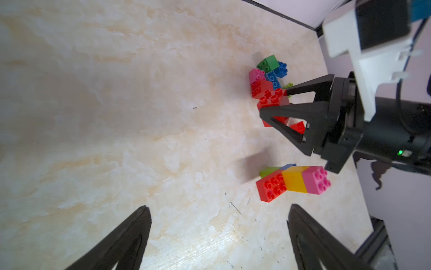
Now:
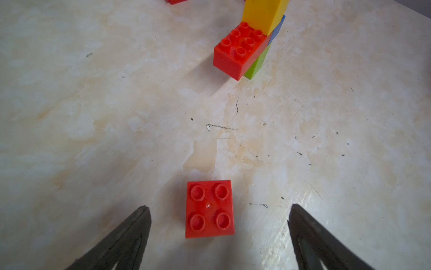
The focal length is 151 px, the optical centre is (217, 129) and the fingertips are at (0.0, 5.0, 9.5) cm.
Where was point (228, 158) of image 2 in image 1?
[230, 230]
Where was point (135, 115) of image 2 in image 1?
[201, 172]
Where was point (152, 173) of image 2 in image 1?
[194, 215]
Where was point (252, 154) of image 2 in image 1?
[241, 235]
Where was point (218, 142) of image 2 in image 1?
[230, 217]
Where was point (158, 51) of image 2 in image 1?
[230, 131]
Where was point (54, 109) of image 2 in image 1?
[163, 138]
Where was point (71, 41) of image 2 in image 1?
[189, 87]
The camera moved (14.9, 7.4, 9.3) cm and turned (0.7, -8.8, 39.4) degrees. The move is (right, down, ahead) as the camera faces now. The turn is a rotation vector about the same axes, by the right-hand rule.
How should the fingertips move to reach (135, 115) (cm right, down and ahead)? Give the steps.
Match in image 1: (201, 172)
Lens distortion: small
Corrected for the turn = (201, 172) rotated by (-0.7, 8.8, -39.4) degrees = (254, 167)
Shift in x = 254 - 135 = 119 px
Pixels from centre = 254 - 217 = 37 px
Depth = (focal length · move right - pixels from centre · move ahead) / shift = (151 · 14.9 - 37 · 9.3) / 119 = (2249.9 - 344.1) / 119 = 1905.8 / 119 = 16.0 cm
Right of the camera = (x - centre x) · depth / focal length = (135 - 217) · 16.0 / 151 = -8.7 cm
Down from the camera = (y - centre y) · depth / focal length = (115 - 129) · 16.0 / 151 = -1.5 cm
From the fingertips = (right, down, depth) - fingertips = (-8.7, -1.5, 16.0) - (0.0, 5.0, 9.5) = (-8.7, -6.5, 6.5) cm
Between the fingers? no
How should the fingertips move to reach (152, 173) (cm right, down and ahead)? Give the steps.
Match in image 1: (194, 215)
Lens distortion: small
Corrected for the turn = (194, 215) rotated by (-0.7, 8.8, -39.4) degrees = (277, 206)
Shift in x = 277 - 152 = 125 px
Pixels from centre = 277 - 217 = 60 px
Depth = (focal length · move right - pixels from centre · move ahead) / shift = (151 · 14.9 - 60 · 9.3) / 125 = (2249.9 - 558) / 125 = 1691.9 / 125 = 13.5 cm
Right of the camera ≈ -5.8 cm
Down from the camera ≈ 3.7 cm
From the fingertips = (right, down, depth) - fingertips = (-5.8, 3.7, 13.5) - (0.0, 5.0, 9.5) = (-5.8, -1.3, 4.0) cm
Between the fingers? no
